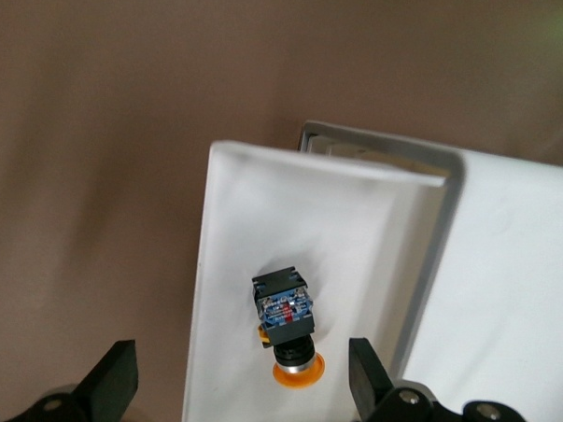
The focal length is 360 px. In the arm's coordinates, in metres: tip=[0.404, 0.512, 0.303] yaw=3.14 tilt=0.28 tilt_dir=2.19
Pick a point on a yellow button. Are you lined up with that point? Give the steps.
Yellow button: at (288, 330)
Spot straight below the gripper: (227, 260)
Gap right in the image ≈ 0.036 m
Gap up in the image ≈ -0.044 m
Image right, in the arm's axes = (cos(yaw), sin(yaw)) = (cos(3.14), sin(3.14)) = (-1.000, 0.002)
Image up, in the arm's axes = (-sin(yaw), cos(yaw)) = (-0.002, -1.000)
Move = gap right · image right + gap up · image up = 0.036 · (-1.000, 0.002) + (-0.044) · (-0.002, -1.000) = (-0.036, 0.044) m
Goal = tip + move = (0.404, 0.512) + (-0.036, 0.044) = (0.368, 0.556) m
Distance to move = √((-0.036)² + 0.044²) = 0.057 m
Lined up (within 0.02 m)? 0.057 ≥ 0.02, so no
